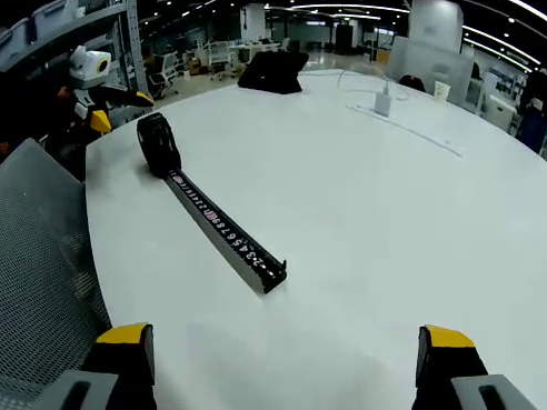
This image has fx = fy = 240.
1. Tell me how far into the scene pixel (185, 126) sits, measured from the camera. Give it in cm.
47.2
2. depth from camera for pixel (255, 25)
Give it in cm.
435.5
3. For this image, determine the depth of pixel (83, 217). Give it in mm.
291
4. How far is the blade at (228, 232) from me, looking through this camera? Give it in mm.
222
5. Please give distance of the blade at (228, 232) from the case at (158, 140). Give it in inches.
7.2
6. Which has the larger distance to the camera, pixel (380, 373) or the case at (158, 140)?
case at (158, 140)
